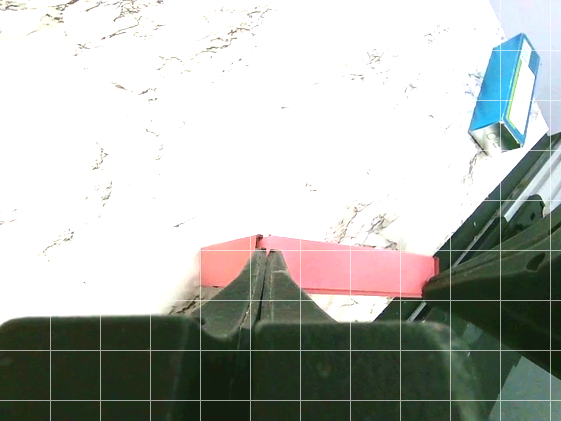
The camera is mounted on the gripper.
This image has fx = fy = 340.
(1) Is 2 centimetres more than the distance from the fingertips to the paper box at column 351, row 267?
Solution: Nope
